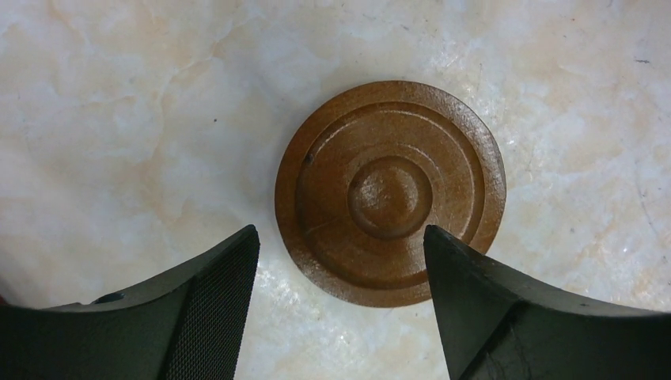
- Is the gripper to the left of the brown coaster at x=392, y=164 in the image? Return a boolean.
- True
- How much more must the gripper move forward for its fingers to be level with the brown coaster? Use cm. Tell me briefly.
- 3.2 cm from the fingertips.
